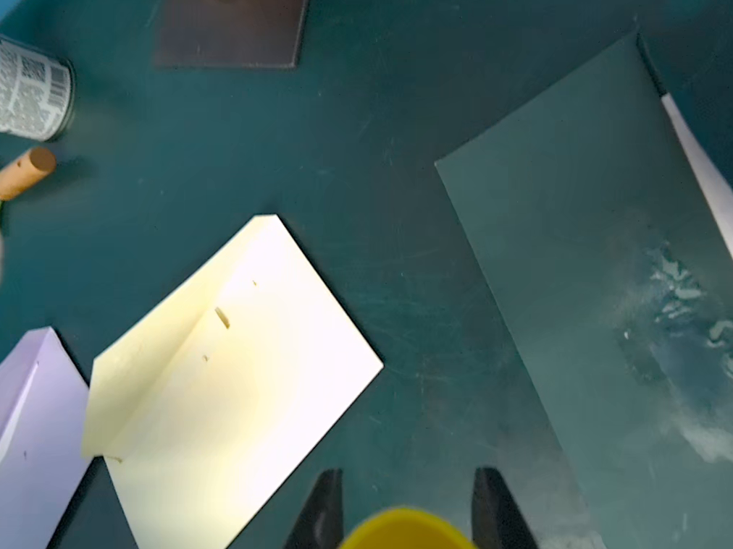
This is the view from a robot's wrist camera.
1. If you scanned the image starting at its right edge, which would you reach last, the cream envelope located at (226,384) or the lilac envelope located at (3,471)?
the lilac envelope
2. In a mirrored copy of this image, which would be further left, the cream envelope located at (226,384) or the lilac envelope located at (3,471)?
the cream envelope
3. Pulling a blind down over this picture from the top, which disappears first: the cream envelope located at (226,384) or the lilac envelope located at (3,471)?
the cream envelope
